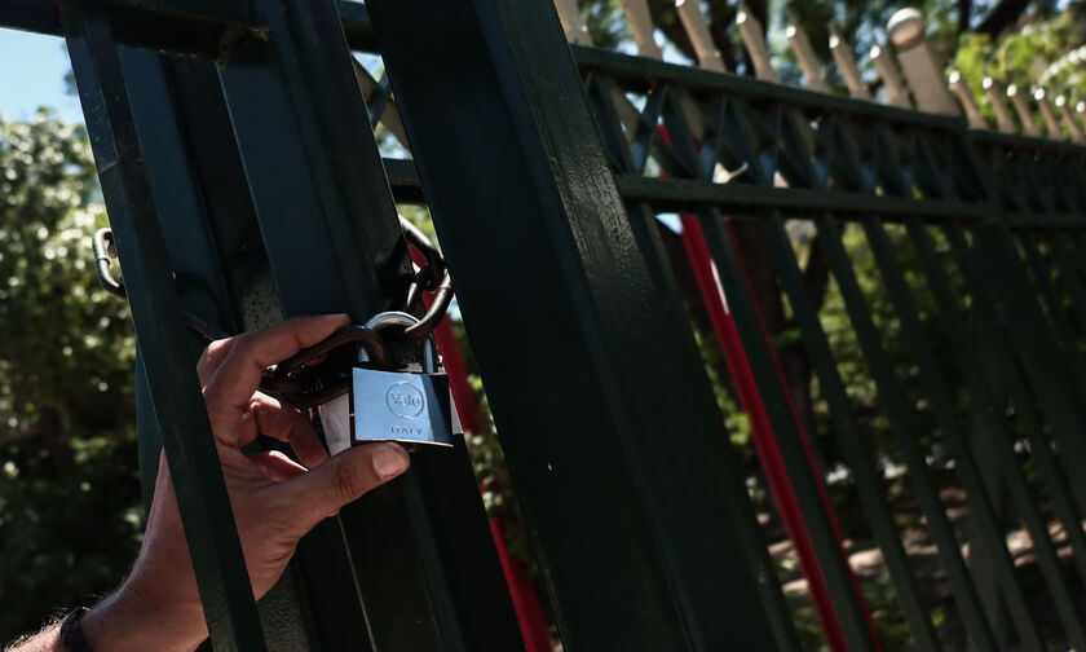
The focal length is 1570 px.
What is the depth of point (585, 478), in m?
0.762
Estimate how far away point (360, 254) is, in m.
0.771
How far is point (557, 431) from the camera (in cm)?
77.0
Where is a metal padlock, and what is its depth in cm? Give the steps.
Position in the image: (392, 401)
Opposite edges: (323, 428), (447, 379)
Apparent size = √((447 − 323)² + (428 − 379)²) = 133 px
True size ≈ 6.3 cm
Distance = focal length × true size ÷ apparent size = 1570 × 6.3 ÷ 133 = 74.4 cm
